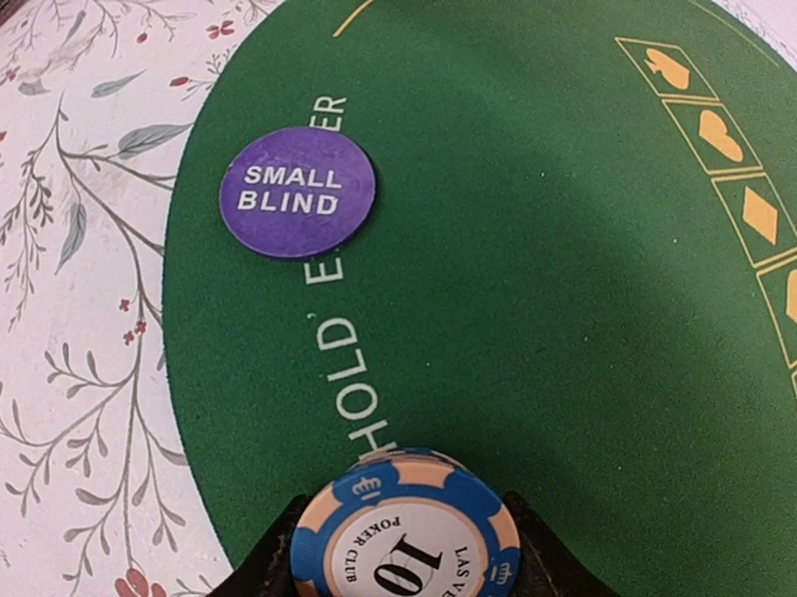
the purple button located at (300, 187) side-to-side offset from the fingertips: 31mm to the left
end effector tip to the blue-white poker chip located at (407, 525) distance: 33mm
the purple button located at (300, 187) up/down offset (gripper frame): 65mm up
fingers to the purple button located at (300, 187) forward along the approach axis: 61mm
